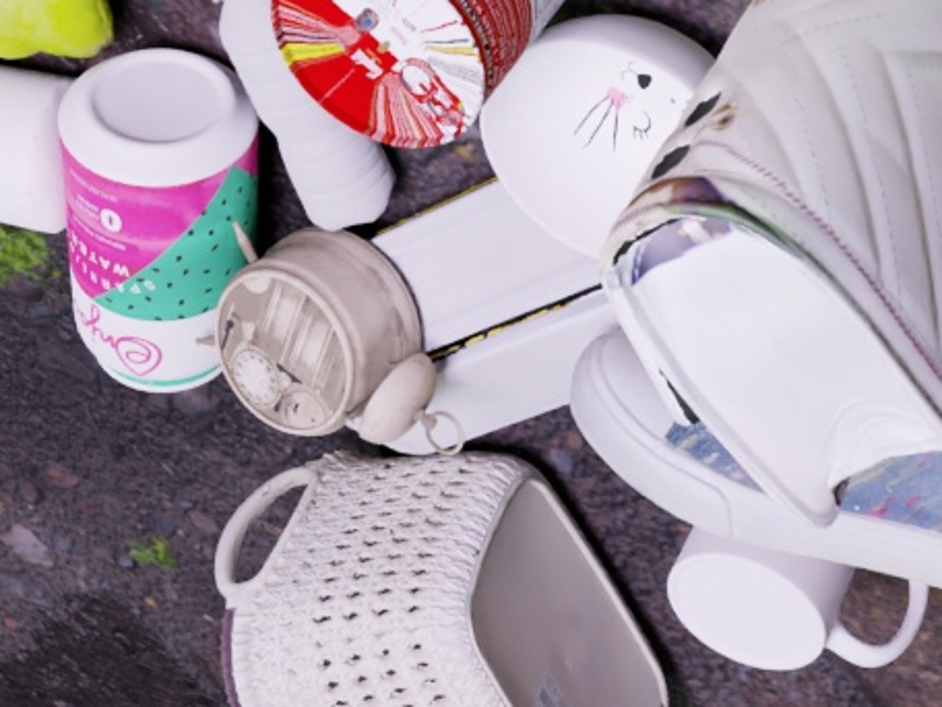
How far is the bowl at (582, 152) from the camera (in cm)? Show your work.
Edges: (658, 21), (534, 224)
Physical size ≈ 9.6 cm
Size in the image = √((658 − 534)² + (224 − 21)²) = 238 px
Focal length ≈ 1900 px
Distance = focal length × physical size ÷ size in the image = 1900 × 9.6 ÷ 238 = 76.6 cm
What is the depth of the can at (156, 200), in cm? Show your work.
Edges: (156, 49), (156, 392)
Physical size ≈ 16.4 cm
Size in the image = 392 − 49 = 343 px
Distance = focal length × physical size ÷ size in the image = 1900 × 16.4 ÷ 343 = 90.8 cm
